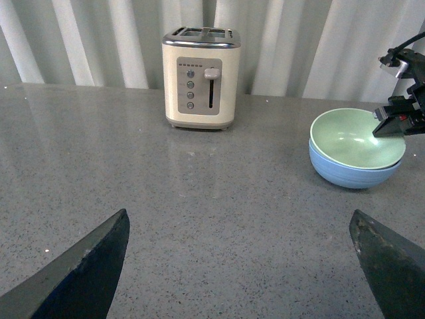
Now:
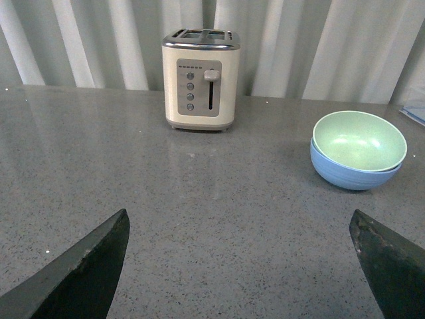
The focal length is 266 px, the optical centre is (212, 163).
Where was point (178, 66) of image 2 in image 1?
[179, 65]
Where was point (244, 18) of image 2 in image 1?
[245, 17]
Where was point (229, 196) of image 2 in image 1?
[229, 195]
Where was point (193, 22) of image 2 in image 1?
[193, 20]
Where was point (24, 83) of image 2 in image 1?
[24, 81]
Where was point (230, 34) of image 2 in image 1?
[230, 32]
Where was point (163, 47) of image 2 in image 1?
[163, 45]
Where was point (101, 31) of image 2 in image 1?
[101, 29]
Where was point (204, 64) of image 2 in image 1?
[204, 63]
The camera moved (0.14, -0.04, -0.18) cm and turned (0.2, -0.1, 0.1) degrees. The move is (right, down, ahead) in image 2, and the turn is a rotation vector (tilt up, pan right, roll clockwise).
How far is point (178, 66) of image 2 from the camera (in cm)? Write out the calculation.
Match in image 1: (179, 65)
Lens distortion: small
With the camera's turn undone = (179, 65) rotated by (-0.2, 0.1, -0.1) degrees = (179, 66)
Disparity in x = 179 - 178 = 1 px, too small to triangulate
Depth ≈ 49.1 cm
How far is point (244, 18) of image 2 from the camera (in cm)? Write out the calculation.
Match in image 1: (245, 17)
Lens distortion: small
With the camera's turn undone = (245, 17) rotated by (-0.2, 0.1, -0.1) degrees = (245, 18)
Disparity in x = 245 - 244 = 1 px, too small to triangulate
Depth ≈ 70.3 cm
